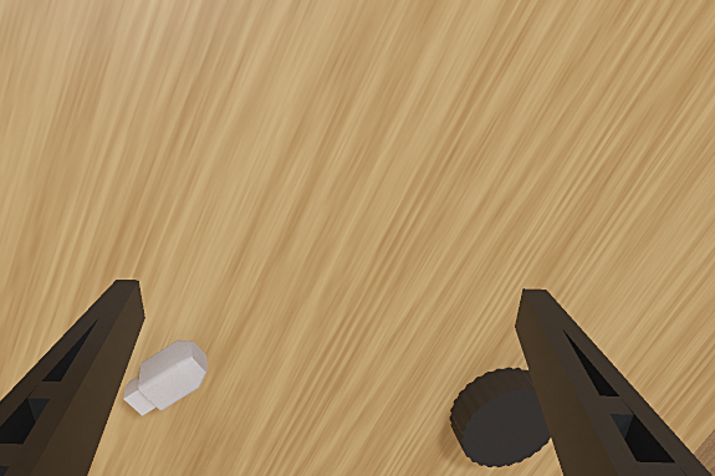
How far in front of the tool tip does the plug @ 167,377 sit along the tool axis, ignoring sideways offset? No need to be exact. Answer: 10 cm
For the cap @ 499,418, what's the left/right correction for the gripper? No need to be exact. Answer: right 9 cm
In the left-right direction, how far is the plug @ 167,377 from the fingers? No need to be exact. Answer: left 7 cm
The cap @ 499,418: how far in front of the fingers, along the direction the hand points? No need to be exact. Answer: 13 cm
